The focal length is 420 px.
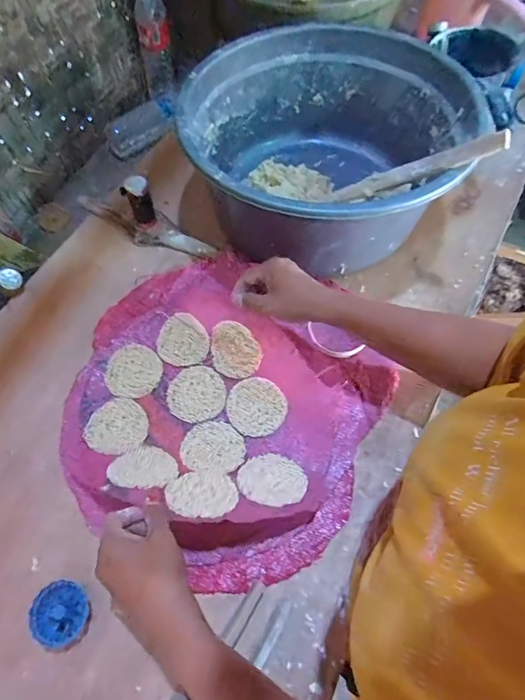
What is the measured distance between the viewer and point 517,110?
0.857 meters

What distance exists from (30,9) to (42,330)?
1.816 ft

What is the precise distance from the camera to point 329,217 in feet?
1.690

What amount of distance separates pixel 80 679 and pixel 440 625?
387 millimetres

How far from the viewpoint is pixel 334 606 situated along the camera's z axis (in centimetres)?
45.9

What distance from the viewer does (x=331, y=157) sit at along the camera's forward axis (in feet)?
2.706

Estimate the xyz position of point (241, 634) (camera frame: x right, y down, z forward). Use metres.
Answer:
(-0.024, 0.309, 0.437)

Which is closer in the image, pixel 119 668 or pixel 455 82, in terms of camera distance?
pixel 119 668

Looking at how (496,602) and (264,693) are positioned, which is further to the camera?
(264,693)

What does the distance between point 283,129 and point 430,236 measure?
34.2 cm

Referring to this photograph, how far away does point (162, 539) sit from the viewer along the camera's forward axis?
0.375 metres

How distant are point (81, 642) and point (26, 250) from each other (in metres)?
0.668

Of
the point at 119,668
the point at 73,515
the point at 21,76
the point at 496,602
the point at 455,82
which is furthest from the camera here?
the point at 21,76

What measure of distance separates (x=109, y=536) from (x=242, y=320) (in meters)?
0.298

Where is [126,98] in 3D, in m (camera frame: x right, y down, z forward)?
(-0.318, -0.578, 0.979)

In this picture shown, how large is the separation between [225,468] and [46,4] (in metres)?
0.858

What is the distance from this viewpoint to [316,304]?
49.9 centimetres

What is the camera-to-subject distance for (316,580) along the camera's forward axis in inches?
18.57

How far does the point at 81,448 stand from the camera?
51.4 centimetres

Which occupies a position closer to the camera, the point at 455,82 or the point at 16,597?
the point at 16,597

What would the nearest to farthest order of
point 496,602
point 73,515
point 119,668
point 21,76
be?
point 496,602 → point 119,668 → point 73,515 → point 21,76

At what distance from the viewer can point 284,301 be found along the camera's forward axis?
50.0 centimetres

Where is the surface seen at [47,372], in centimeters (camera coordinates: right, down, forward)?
(-32.6, 3.6, 60.9)
